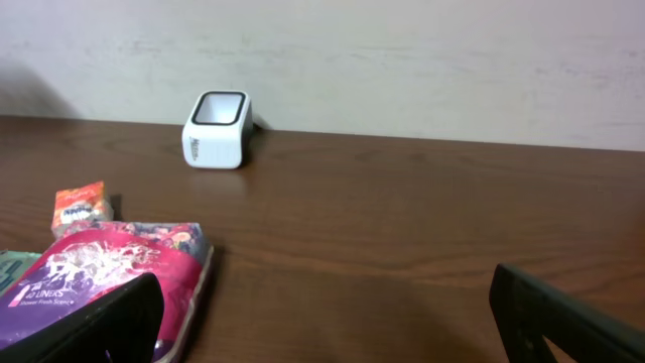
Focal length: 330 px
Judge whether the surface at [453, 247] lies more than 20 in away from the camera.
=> Nope
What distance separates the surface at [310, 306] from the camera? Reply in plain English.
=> The depth is 11.4 in.
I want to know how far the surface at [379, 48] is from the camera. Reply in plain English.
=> Around 21.2 in.
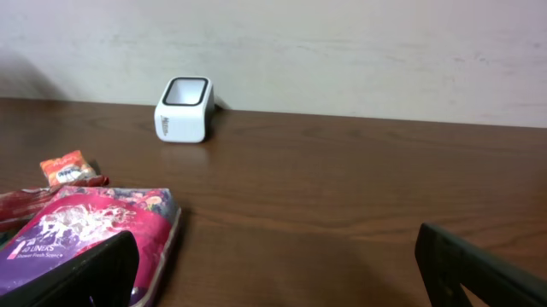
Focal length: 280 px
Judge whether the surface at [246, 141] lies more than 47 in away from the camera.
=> Nope
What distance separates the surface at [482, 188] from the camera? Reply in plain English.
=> The depth is 15.4 in.
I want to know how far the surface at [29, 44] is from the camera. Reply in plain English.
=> Around 24.1 in.
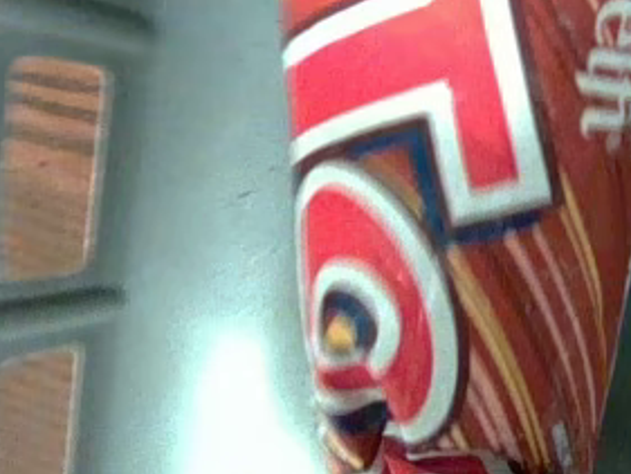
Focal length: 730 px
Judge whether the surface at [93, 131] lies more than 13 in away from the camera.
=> Nope
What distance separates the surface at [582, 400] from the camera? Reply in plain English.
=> The depth is 3.2 in.
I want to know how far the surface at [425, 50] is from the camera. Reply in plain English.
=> Around 3.3 in.
